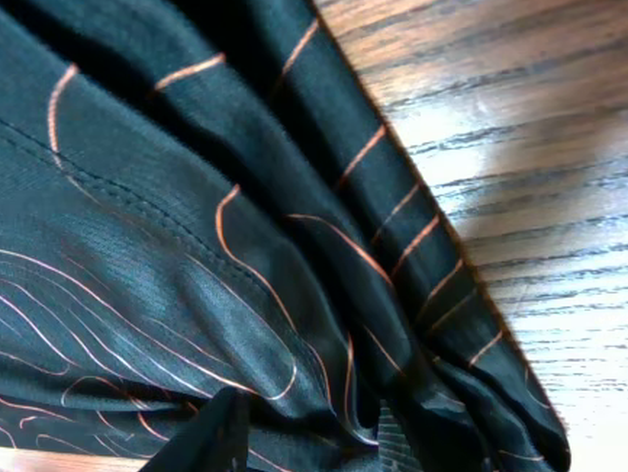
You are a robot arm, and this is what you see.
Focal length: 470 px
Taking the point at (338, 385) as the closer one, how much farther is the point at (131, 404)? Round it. 5 cm
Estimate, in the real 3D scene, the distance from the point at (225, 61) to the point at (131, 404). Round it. 13 cm
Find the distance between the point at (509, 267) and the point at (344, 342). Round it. 3 cm
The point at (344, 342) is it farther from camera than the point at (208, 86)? yes
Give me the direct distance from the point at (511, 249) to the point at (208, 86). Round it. 5 cm
